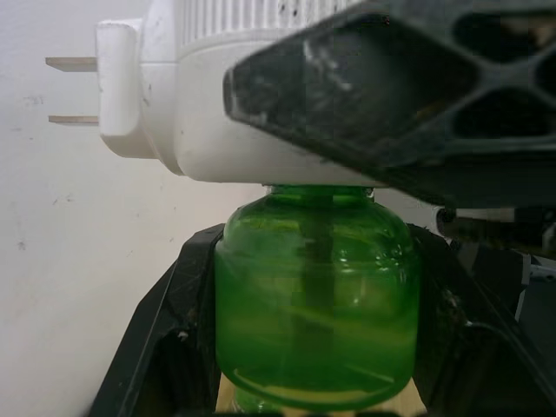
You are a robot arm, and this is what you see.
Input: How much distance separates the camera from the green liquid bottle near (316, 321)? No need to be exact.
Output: Close to 6 cm.
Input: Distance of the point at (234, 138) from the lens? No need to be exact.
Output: I'd say 5 cm.
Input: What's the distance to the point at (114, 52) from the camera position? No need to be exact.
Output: Close to 6 cm.
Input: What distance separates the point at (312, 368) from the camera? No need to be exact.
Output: That's 6 cm.
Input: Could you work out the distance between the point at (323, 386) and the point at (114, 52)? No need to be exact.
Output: About 7 cm.
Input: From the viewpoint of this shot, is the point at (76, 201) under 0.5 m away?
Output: Yes.
